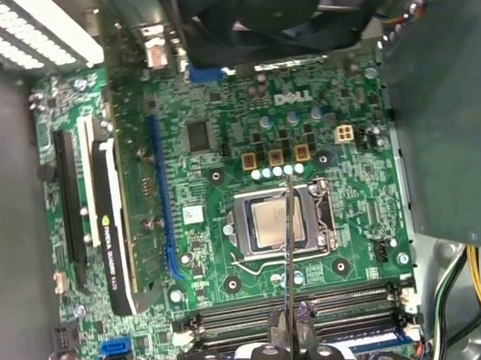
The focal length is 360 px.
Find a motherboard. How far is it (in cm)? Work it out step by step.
Position in the image: (165, 166)
Edge pixels: (47, 218), (397, 176)
Size in pixels = √((397 − 47)² + (218 − 176)²) = 353 px
True size ≈ 24.5 cm
Depth = focal length × true size / size in pixels = 360 × 24.5 / 353 = 25.0 cm
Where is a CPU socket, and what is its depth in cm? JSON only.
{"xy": [256, 215], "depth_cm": 24.4}
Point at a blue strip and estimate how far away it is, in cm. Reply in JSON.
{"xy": [151, 119], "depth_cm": 24.3}
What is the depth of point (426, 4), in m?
0.193
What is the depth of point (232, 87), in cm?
25.5
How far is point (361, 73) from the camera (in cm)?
25.7
